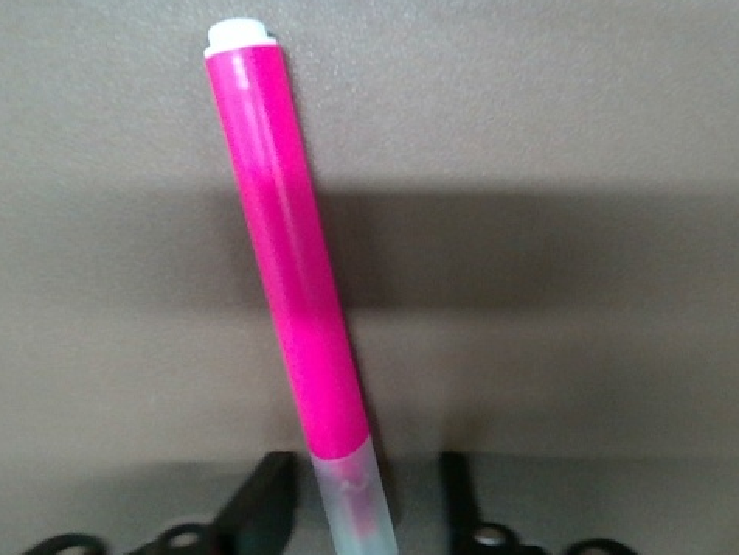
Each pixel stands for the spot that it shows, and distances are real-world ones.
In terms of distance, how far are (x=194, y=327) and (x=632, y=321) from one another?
104 mm

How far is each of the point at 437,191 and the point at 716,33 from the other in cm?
6.8

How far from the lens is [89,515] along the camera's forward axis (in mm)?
159

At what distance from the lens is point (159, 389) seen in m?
0.15

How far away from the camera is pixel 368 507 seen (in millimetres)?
147

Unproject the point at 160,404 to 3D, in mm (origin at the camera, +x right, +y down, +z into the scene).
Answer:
(-51, 31, 149)

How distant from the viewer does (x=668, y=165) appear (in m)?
0.13

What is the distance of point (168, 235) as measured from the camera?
0.448 ft

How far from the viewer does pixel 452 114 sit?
0.13 m

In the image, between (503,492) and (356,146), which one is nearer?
(356,146)

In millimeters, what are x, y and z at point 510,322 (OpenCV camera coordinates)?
(34, 11, 143)

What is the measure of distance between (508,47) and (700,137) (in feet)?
0.16

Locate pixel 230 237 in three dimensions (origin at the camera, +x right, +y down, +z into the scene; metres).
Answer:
(-0.031, -0.009, 0.138)

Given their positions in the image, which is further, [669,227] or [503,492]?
[503,492]

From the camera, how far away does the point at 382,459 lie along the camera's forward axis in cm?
15.4

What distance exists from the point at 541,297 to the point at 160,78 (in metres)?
0.10

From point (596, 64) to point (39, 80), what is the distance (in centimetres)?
11.7

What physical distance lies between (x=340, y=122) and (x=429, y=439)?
0.264 ft

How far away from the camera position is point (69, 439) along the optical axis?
152 millimetres

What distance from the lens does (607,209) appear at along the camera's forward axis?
0.440ft
